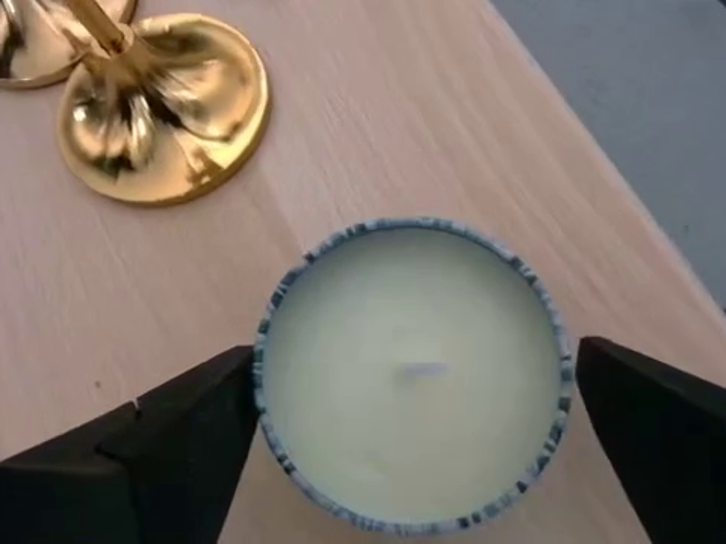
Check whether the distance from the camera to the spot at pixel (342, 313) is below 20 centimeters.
Yes
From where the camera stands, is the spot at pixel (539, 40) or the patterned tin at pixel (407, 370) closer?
The patterned tin at pixel (407, 370)
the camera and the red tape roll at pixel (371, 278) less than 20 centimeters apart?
I can't find the red tape roll in this picture.
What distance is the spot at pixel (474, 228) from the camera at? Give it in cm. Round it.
About 13 centimeters
